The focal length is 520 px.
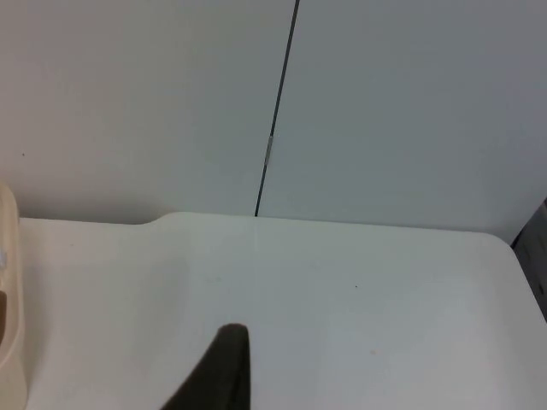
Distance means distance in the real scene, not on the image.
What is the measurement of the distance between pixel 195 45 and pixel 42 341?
0.355 meters

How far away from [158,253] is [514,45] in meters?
0.480

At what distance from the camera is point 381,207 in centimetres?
74.9

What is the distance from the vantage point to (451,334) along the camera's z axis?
2.153 ft

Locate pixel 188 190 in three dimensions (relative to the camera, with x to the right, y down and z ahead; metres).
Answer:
(-0.113, -0.039, 0.699)

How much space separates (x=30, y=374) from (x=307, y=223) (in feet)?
1.312

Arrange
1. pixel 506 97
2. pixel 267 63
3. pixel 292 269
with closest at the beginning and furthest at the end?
pixel 267 63 → pixel 506 97 → pixel 292 269

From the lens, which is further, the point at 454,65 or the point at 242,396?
the point at 454,65

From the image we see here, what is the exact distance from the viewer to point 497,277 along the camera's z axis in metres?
0.739

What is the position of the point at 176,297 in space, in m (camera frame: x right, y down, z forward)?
(-0.116, 0.095, 0.632)

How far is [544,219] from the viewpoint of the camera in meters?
0.849

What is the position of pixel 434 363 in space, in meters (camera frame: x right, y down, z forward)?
(0.192, 0.171, 0.622)

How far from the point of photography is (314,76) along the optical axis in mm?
576

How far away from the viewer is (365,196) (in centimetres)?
73.0

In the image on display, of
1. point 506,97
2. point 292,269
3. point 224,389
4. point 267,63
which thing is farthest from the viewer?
point 292,269

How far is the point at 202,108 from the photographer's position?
59.7cm

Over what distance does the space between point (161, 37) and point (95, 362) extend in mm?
347

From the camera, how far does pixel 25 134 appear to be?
24.05 inches

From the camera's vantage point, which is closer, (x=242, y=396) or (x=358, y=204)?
(x=242, y=396)

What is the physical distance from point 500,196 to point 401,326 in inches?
9.89

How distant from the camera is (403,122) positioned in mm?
632

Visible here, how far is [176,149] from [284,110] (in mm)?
142

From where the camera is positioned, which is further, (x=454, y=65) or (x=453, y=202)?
(x=453, y=202)
